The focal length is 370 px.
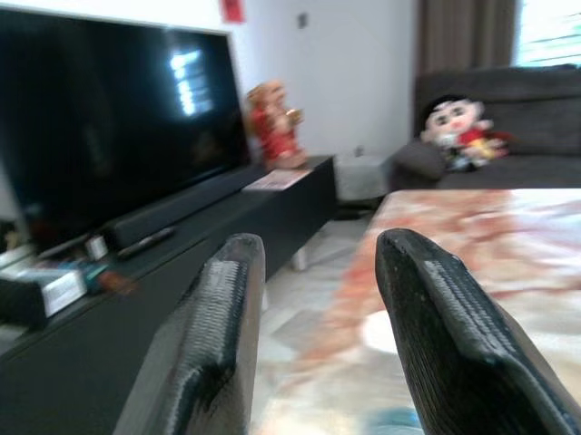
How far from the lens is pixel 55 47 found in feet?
2.998

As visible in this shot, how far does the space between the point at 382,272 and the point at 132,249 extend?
3.276 feet

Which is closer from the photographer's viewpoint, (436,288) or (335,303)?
(436,288)

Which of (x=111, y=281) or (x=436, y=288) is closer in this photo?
(x=436, y=288)

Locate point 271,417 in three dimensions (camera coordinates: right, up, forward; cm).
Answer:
(-1.9, -15.6, 28.1)

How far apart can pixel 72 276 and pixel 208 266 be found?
0.889 metres

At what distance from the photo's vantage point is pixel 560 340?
315 mm

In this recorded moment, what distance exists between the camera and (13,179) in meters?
0.854

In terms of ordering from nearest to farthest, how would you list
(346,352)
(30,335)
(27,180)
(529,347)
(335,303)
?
(529,347)
(346,352)
(335,303)
(30,335)
(27,180)

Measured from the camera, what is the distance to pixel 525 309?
360 millimetres

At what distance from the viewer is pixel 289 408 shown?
286 mm

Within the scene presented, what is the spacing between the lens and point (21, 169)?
0.863 meters

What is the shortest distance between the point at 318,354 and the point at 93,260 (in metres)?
0.852

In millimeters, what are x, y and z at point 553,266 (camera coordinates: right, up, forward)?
(293, -61, 421)

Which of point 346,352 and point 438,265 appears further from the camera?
point 346,352

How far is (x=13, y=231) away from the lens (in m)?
0.946

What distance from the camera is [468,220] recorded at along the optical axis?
0.576 metres

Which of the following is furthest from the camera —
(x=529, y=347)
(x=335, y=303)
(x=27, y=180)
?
(x=27, y=180)

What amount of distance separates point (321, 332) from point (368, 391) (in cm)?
8.6

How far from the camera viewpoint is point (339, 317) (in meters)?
0.384

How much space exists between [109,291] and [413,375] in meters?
0.892

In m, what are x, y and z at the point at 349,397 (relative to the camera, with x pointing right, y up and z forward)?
(0.041, -0.144, 0.287)

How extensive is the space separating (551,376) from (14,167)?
106.8 centimetres
